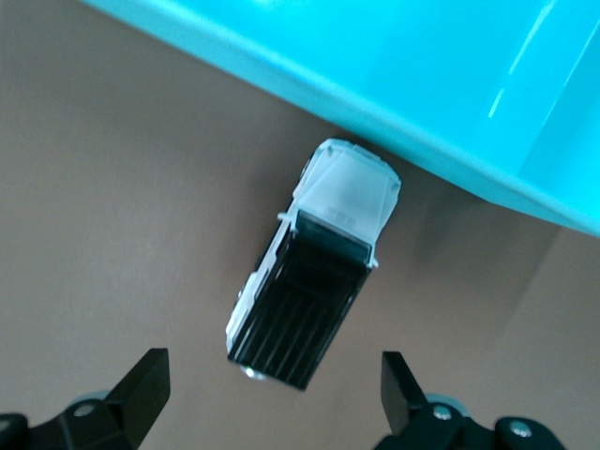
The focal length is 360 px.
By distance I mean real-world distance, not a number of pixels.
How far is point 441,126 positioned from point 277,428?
21.4 cm

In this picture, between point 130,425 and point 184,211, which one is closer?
point 130,425

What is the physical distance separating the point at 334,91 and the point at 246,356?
0.128 meters

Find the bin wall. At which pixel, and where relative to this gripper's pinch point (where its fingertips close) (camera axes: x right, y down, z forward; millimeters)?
(450, 112), offset (97, -126, 46)

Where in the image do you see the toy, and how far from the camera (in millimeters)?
(314, 267), 171 millimeters

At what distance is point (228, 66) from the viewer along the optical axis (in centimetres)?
17.1

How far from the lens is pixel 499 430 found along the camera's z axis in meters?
0.096

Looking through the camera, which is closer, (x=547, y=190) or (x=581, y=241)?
(x=547, y=190)

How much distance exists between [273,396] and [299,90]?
0.608ft

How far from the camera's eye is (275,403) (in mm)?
230

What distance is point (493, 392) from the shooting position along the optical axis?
23.9 cm

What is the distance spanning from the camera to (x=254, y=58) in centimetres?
11.2

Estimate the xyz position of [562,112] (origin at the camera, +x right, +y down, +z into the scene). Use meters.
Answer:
(0.152, -0.067, 0.209)

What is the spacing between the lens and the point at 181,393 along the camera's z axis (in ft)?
0.737

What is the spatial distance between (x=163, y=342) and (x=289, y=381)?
8.7 cm

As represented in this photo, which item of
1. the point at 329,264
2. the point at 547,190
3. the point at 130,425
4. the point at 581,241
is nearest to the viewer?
the point at 130,425

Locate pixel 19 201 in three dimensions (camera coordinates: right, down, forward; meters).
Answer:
(-0.157, -0.014, 0.200)

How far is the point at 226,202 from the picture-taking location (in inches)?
8.19

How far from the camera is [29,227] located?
0.202 meters
